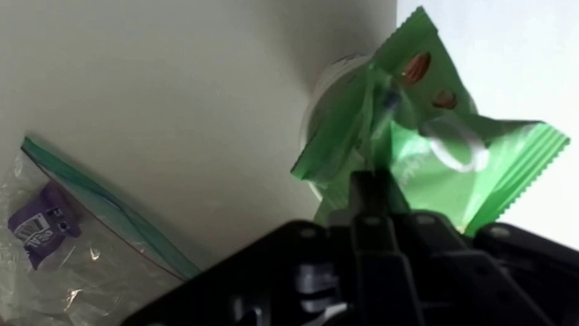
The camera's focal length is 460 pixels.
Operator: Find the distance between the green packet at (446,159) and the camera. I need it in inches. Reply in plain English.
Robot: In camera coordinates, the green packet at (446,159) has a depth of 6.2 inches.
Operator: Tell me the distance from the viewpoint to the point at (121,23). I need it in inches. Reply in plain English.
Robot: Looking through the camera, the point at (121,23) is about 12.6 inches away.
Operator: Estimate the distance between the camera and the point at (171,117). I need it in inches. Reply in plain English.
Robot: The point at (171,117) appears at a camera distance of 13.5 inches.
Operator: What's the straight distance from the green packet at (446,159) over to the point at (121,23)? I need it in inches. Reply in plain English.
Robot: distance from the green packet at (446,159) to the point at (121,23) is roughly 10.0 inches
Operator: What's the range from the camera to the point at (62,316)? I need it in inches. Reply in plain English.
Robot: The point at (62,316) lies at roughly 15.2 inches from the camera.
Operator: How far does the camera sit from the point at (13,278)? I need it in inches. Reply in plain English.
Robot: The camera is separated from the point at (13,278) by 14.8 inches.
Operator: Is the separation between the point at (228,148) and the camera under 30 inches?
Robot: yes
